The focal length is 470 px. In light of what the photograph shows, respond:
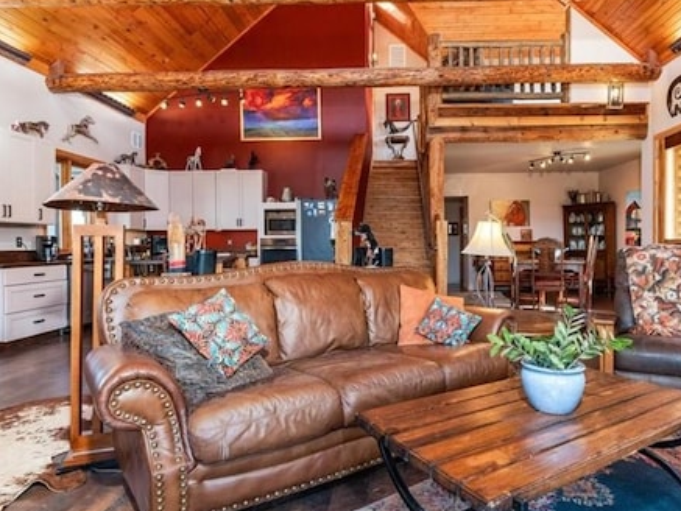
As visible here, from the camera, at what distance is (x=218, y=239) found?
7795 millimetres

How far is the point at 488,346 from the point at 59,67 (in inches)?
234

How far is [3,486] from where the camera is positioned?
2259 millimetres

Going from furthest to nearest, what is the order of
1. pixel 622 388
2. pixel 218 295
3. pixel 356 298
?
1. pixel 356 298
2. pixel 218 295
3. pixel 622 388

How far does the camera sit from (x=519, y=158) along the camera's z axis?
742cm

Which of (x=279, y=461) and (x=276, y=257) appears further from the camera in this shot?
(x=276, y=257)

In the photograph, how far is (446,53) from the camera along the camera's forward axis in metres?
5.88

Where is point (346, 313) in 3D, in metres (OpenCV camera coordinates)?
(0.05, 0.34, 2.83)

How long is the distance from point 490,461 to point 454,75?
4.57 metres

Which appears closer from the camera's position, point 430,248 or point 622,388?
point 622,388

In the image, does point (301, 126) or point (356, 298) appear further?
point (301, 126)

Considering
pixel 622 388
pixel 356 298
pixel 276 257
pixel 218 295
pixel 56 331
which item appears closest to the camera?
pixel 622 388

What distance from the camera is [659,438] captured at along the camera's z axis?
144 cm

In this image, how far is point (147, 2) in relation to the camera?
147 inches

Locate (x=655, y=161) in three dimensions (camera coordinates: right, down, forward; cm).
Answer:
(390, -117, 549)

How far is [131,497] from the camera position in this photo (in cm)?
208

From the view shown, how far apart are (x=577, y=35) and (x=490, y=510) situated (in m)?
6.29

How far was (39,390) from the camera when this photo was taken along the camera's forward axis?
3665 mm

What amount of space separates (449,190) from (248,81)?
5186mm

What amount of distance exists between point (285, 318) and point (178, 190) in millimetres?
5546

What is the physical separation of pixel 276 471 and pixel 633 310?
2581mm

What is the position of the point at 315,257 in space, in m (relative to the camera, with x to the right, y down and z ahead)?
(-0.33, 0.03, 6.88)

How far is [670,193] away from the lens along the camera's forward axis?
5.38 m
